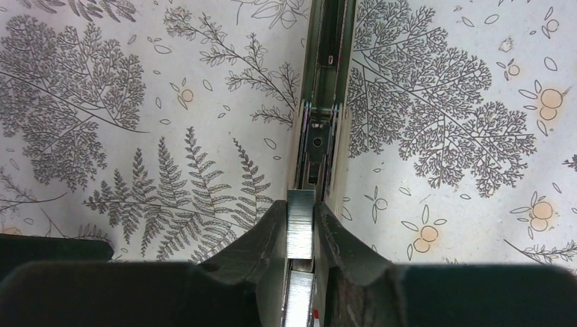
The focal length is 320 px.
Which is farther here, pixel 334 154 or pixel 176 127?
pixel 176 127

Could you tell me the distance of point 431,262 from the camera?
0.586ft

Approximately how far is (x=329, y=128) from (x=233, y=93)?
68 mm

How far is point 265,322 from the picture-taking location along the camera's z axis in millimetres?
78

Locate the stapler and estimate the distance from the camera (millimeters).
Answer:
(326, 99), 155 millimeters

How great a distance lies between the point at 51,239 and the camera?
189mm

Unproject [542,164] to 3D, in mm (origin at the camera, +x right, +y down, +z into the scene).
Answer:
(137, 1, 166)

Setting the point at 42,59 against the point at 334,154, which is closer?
the point at 334,154

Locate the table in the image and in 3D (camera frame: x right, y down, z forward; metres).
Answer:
(490, 76), at (0.108, -0.047, 0.168)

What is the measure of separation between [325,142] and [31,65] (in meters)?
0.200

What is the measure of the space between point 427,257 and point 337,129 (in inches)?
3.64

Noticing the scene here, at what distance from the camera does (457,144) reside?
6.81 inches

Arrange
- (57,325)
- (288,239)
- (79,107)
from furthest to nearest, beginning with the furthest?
(79,107) → (288,239) → (57,325)

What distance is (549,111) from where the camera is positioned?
164 millimetres

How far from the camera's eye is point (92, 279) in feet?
0.112

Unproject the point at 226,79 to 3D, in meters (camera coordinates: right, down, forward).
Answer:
(-0.036, -0.049, 0.193)

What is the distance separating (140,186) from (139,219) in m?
0.021

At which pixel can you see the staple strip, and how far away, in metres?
(300,222), 0.148 metres

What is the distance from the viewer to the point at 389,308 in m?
0.038

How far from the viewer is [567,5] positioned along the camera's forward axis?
0.160 m
